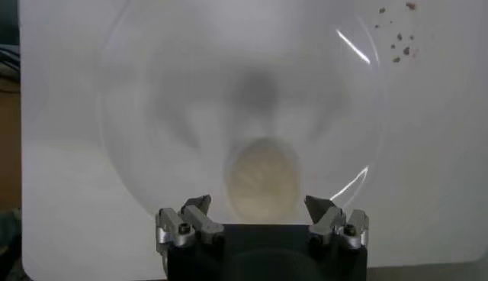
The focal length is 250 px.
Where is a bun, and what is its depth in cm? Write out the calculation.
Position in the image: (263, 172)
Opposite edges: (225, 179), (300, 179)
Span in the image = 300 − 225 = 75 px
Real span ≈ 9.0 cm
Depth = focal length × real span ÷ span in the image = 250 × 9.0 ÷ 75 = 30.0 cm
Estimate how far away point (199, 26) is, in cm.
27.2
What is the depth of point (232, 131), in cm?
28.9
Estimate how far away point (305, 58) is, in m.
0.291
